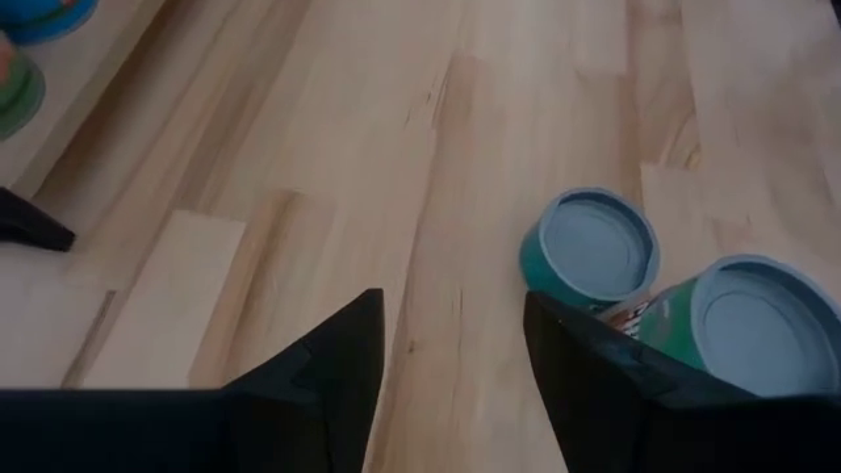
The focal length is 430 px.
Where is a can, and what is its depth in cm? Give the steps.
Pixel: (588, 248)
Endpoints: (534, 225), (655, 275)
Apparent size = √((655 − 534)² + (275 − 225)²) = 131 px
Actual size ≈ 6.7 cm
Depth = focal length × actual size ÷ apparent size = 430 × 6.7 ÷ 131 = 22.0 cm
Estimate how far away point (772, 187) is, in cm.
29.4
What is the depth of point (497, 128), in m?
0.288
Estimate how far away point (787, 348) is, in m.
0.160
